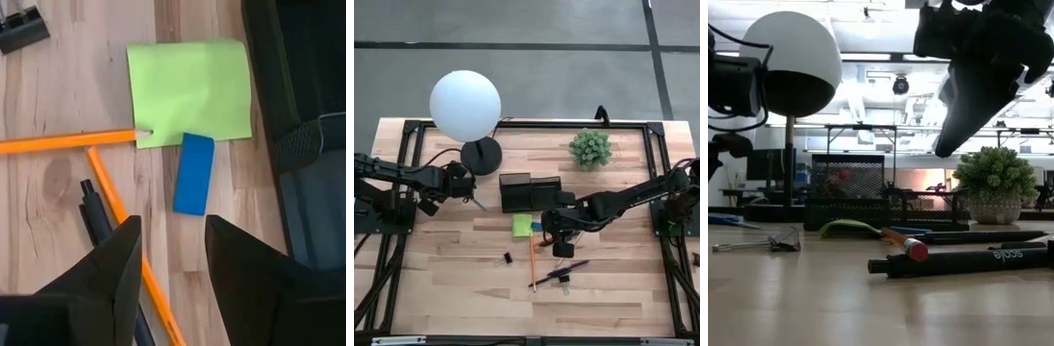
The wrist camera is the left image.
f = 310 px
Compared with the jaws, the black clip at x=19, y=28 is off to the left.
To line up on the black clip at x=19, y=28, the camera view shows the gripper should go up.
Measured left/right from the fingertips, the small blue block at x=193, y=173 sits 1.7 cm right.
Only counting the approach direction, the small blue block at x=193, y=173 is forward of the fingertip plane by 8.3 cm.
